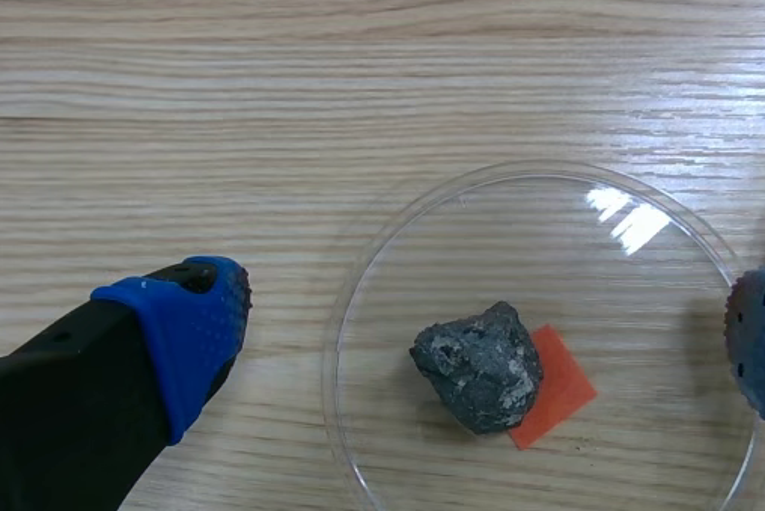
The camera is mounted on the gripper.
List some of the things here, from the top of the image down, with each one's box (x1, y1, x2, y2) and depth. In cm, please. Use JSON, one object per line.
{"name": "dark gray rock", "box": [410, 301, 544, 434], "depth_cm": 11.5}
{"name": "orange paper square", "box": [509, 326, 596, 449], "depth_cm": 12.8}

